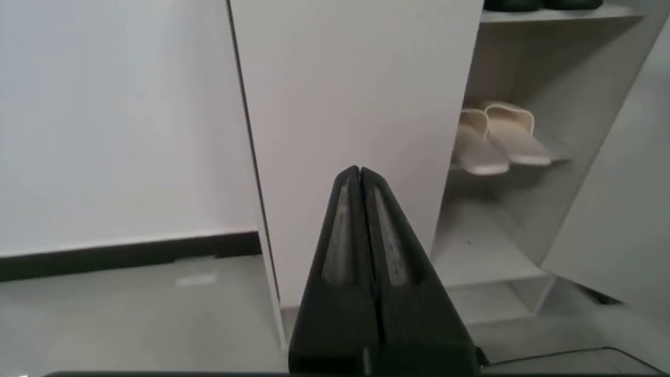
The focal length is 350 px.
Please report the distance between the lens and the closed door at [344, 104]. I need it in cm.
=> 38.4 cm
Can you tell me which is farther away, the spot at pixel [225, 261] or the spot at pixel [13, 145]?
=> the spot at pixel [225, 261]
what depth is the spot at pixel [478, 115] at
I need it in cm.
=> 56.6 cm
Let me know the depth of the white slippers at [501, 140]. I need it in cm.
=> 54.3 cm
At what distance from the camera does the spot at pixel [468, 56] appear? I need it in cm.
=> 37.5 cm
